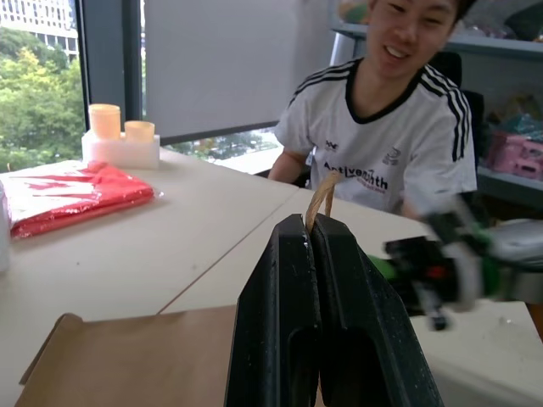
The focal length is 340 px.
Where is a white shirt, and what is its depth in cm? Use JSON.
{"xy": [390, 128], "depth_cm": 75.9}
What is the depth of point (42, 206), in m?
0.45
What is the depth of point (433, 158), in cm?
73.2
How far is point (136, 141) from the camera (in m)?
0.67
